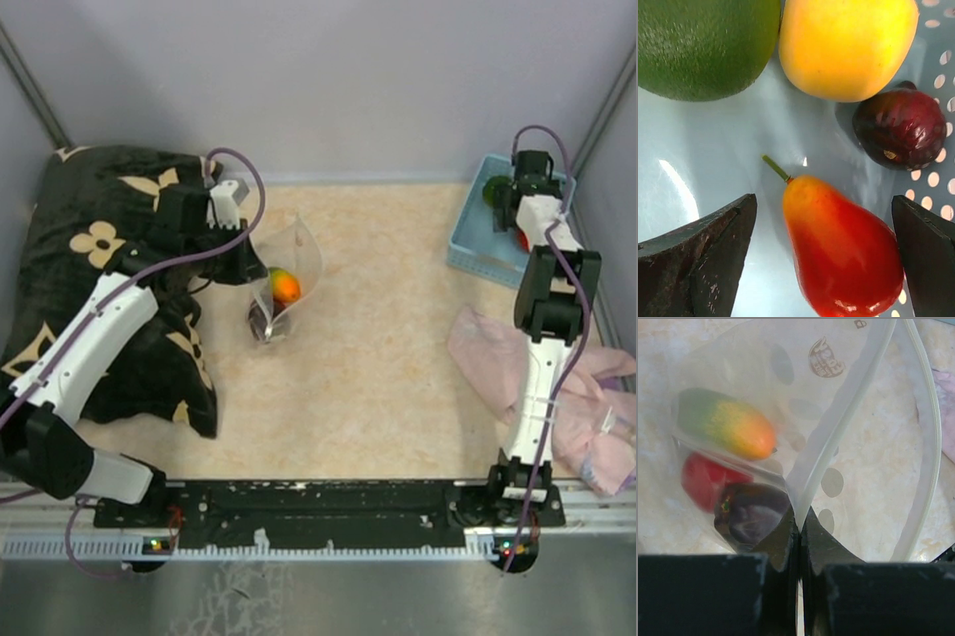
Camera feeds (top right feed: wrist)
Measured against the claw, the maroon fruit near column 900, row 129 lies right.
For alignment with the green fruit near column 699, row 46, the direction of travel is left.
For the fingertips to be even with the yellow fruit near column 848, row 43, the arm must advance 20 millimeters.
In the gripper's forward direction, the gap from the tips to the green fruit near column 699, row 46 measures 9 millimeters.
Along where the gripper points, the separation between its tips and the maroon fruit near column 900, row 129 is 13 millimeters.
